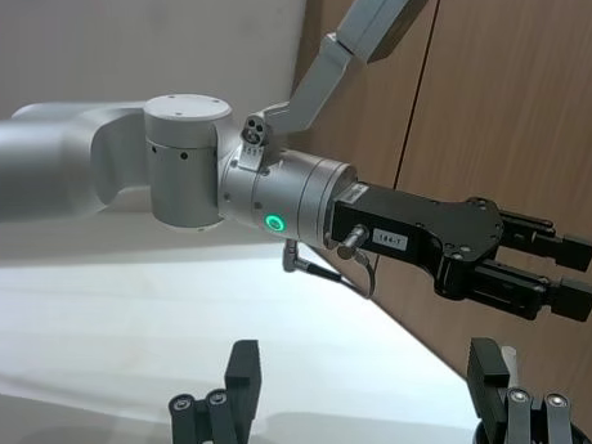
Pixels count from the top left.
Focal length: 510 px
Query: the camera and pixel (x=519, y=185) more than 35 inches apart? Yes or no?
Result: No
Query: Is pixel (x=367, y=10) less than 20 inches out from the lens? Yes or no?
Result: Yes
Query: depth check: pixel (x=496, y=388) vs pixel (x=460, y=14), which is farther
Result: Pixel (x=460, y=14)
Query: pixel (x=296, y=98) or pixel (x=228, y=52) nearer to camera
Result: Pixel (x=296, y=98)
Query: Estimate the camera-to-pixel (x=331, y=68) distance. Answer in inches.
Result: 10.8 inches
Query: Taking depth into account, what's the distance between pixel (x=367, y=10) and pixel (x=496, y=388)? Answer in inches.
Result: 7.4 inches
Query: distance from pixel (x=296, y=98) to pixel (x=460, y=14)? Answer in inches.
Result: 16.0 inches
